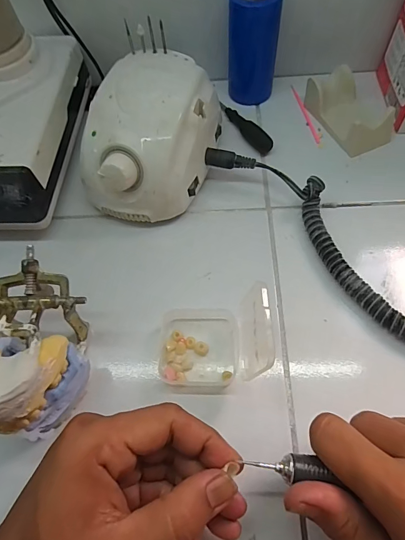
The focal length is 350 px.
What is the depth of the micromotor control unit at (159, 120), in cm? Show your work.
Edge pixels: (161, 20), (93, 206)
Physical size ≈ 17.9 cm
Size in the image = √((161 - 93)² + (206 - 20)²) = 198 px
Distance = focal length × physical size / size in the image = 350 × 17.9 / 198 = 31.6 cm
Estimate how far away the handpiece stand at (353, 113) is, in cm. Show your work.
Edge pixels: (320, 76), (383, 145)
Physical size ≈ 9.6 cm
Size in the image = √((383 - 320)² + (145 - 76)²) = 93 px
Distance = focal length × physical size / size in the image = 350 × 9.6 / 93 = 36.1 cm
